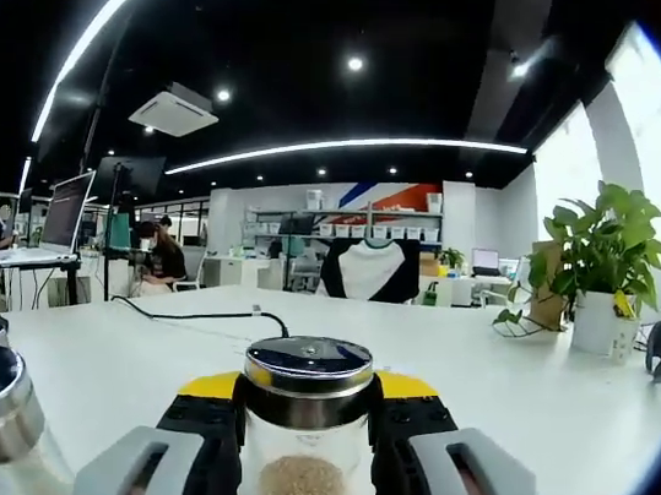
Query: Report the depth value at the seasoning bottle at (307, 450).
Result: 0.08m or so.
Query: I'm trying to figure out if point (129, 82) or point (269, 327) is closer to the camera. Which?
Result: Point (269, 327), by the look of it.
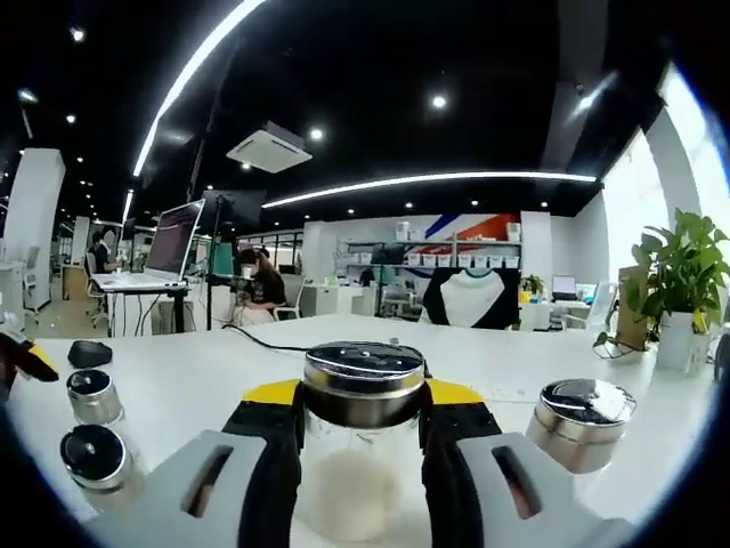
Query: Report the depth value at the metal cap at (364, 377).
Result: 0.08m or so.
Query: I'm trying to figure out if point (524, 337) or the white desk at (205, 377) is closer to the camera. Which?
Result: The white desk at (205, 377), by the look of it.
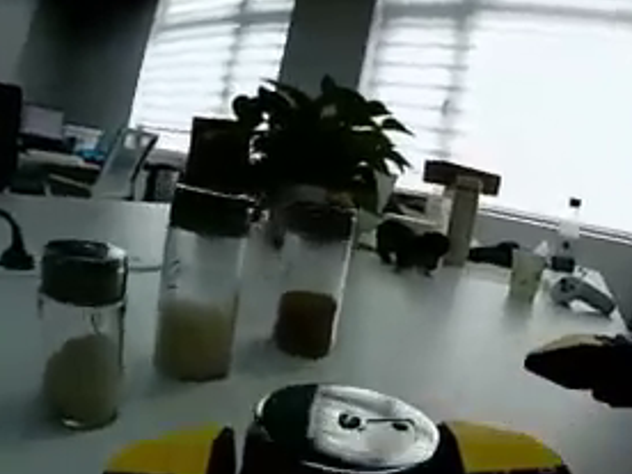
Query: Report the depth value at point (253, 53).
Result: 3.25m or so.
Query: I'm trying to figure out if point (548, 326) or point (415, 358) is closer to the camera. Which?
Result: Point (415, 358), by the look of it.
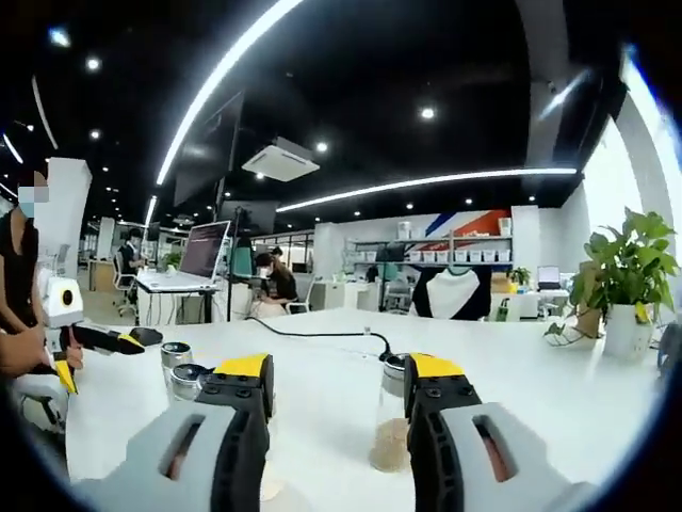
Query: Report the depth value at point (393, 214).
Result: 5.60m or so.
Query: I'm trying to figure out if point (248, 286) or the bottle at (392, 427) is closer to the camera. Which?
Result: The bottle at (392, 427), by the look of it.
